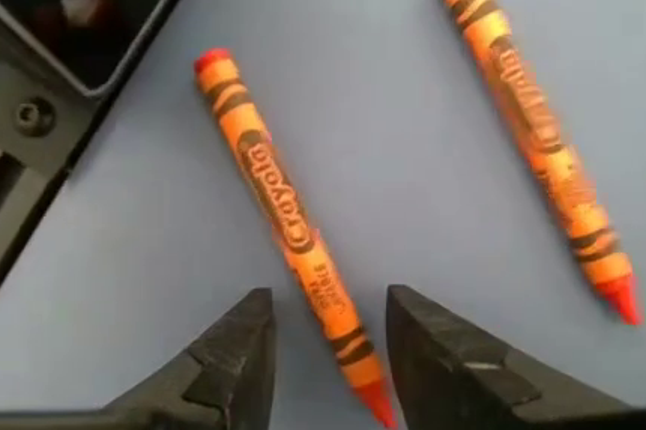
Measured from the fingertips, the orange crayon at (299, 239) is 0.019 m away.
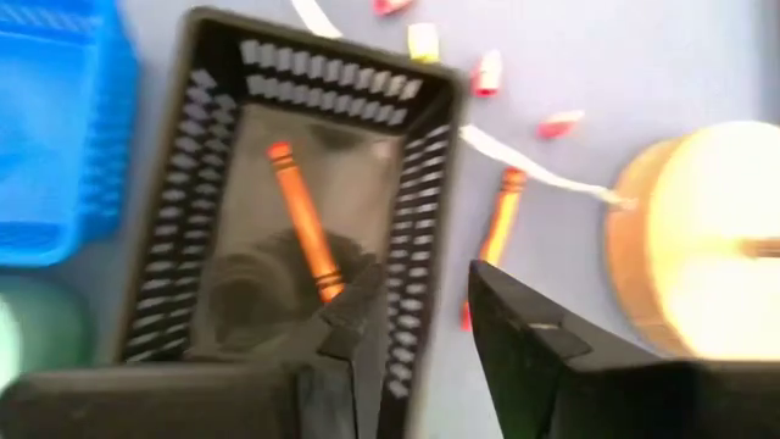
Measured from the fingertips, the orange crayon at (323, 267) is 0.094 m away.
